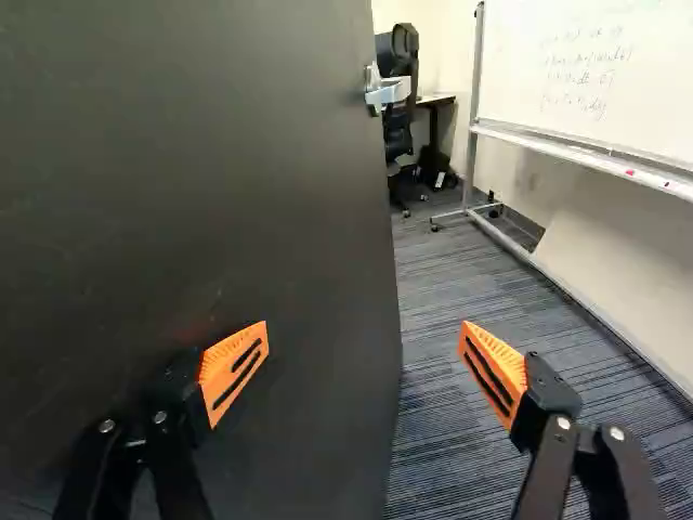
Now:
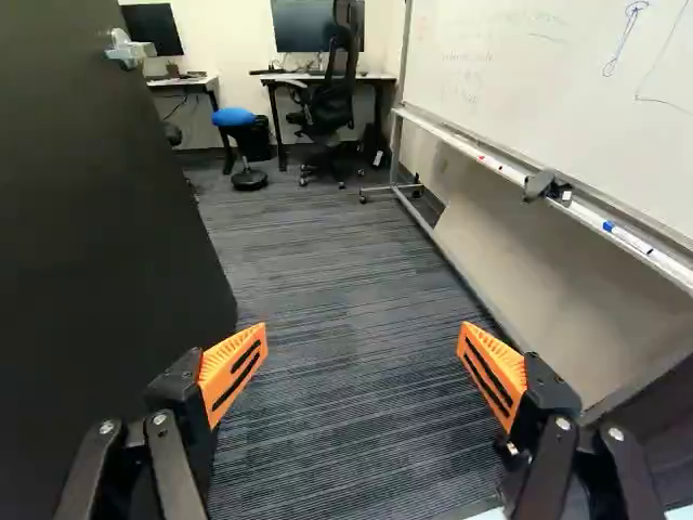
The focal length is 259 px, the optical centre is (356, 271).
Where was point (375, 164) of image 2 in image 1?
[437, 186]
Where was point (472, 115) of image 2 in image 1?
[598, 123]
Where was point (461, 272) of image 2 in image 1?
[590, 310]
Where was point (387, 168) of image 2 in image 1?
[451, 189]
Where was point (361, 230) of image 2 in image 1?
[440, 262]
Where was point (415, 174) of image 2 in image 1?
[488, 192]
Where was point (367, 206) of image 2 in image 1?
[440, 234]
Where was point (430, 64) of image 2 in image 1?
[518, 74]
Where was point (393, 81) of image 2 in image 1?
[451, 100]
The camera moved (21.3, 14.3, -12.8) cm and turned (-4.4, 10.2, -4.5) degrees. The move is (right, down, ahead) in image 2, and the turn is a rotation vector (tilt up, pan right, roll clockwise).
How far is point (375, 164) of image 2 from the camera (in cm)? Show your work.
In image 1: (437, 186)
Lens distortion: small
With the camera's turn undone = (437, 186) rotated by (4.4, -10.2, 4.5) degrees = (397, 172)
Parallax in x = 397 − 375 = 22 px
Pixels from centre = 397 − 356 = 41 px
Depth = (focal length × move right − pixels from centre × move ahead) ÷ parallax = (259 × 21.3 − 41 × (-12.8)) ÷ 22 = (5516.7 − (-524.8)) ÷ 22 = 6041.5 ÷ 22 = 274.6 cm
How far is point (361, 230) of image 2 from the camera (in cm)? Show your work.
In image 1: (440, 262)
Lens distortion: small
With the camera's turn undone = (440, 262) rotated by (4.4, -10.2, 4.5) degrees = (393, 247)
Parallax in x = 393 − 361 = 32 px
Pixels from centre = 393 − 356 = 37 px
Depth = (focal length × move right − pixels from centre × move ahead) ÷ parallax = (259 × 21.3 − 37 × (-12.8)) ÷ 32 = (5516.7 − (-473.6)) ÷ 32 = 5990.3 ÷ 32 = 187.2 cm
